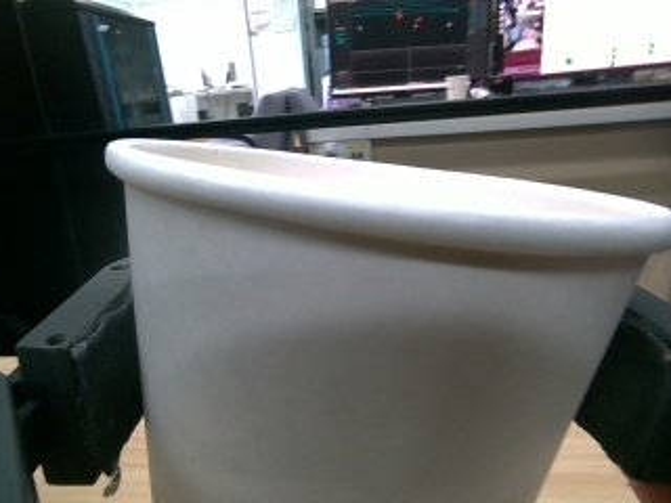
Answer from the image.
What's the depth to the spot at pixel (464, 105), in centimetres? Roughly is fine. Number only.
105
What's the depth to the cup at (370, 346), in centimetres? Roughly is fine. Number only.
5
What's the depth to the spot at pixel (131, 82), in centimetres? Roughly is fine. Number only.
150
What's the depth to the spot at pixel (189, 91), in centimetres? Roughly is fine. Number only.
461
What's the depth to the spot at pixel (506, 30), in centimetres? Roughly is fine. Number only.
171
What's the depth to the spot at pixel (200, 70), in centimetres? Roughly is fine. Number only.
454
